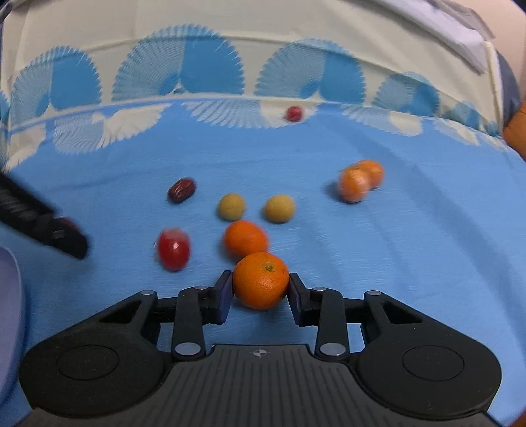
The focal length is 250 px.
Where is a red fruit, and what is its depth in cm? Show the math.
Location: (172, 243)
Edges: (172, 228), (174, 271)
Size in pixels = sqrt((174 - 172)^2 + (271 - 228)^2) = 43 px
True size ≈ 3.3 cm
Depth = focal length * true size / size in pixels = 250 * 3.3 / 43 = 19.2 cm
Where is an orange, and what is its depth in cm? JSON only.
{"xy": [260, 278], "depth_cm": 12.7}
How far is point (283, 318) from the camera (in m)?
0.16
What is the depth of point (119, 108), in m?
0.40
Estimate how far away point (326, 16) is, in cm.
38.9
